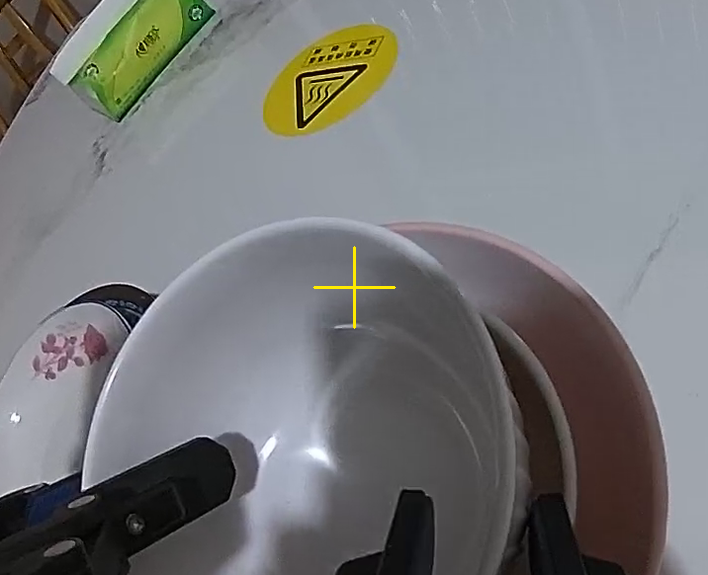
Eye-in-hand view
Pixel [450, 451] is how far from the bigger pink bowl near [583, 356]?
Close to 4.6 cm.
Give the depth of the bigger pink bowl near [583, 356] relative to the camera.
Somewhere near 12.8 cm.
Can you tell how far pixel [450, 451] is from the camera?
Maybe 15.4 cm.
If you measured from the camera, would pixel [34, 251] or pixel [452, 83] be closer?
Pixel [452, 83] is closest.
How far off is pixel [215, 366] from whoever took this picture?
Approximately 17.2 cm.
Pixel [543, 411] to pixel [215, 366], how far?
9.4 cm or so.
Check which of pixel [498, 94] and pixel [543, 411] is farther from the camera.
The more distant is pixel [498, 94].
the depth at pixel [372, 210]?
That's 29.9 cm.
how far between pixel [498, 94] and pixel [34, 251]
roughly 41.7 cm
